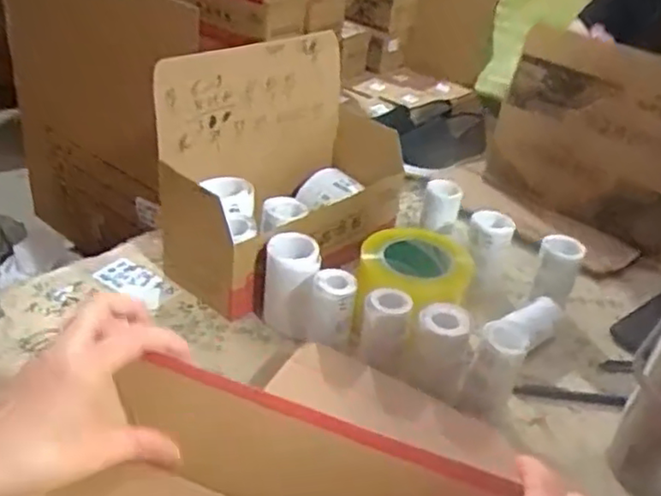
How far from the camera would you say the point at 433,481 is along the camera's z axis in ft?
1.196

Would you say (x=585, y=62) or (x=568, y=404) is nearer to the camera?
(x=568, y=404)

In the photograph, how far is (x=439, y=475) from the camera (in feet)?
1.194

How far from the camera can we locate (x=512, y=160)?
1.012 metres

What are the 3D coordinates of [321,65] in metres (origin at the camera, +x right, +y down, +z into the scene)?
(-0.011, -0.232, 0.847)

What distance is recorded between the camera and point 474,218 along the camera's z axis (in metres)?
0.834

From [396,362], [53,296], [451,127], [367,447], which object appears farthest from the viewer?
[451,127]

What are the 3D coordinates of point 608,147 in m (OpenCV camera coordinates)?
(0.392, -0.142, 0.939)

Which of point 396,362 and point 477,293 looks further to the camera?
point 477,293

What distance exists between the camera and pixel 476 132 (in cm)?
121.0

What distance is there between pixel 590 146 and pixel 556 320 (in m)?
0.318

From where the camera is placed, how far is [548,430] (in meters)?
0.669

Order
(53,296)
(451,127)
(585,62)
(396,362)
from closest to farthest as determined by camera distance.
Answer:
1. (396,362)
2. (53,296)
3. (585,62)
4. (451,127)

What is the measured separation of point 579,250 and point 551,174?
24.4 cm

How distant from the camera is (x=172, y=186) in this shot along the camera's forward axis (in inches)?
29.52

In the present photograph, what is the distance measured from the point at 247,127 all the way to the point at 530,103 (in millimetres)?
426

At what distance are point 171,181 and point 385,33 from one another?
97.1cm

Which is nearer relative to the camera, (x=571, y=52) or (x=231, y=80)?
(x=231, y=80)

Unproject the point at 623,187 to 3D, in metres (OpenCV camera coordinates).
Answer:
(0.421, -0.087, 0.956)

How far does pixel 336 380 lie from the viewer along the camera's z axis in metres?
0.647

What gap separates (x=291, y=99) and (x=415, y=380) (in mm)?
375

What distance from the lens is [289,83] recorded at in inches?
31.90

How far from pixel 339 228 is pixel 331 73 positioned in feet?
0.681
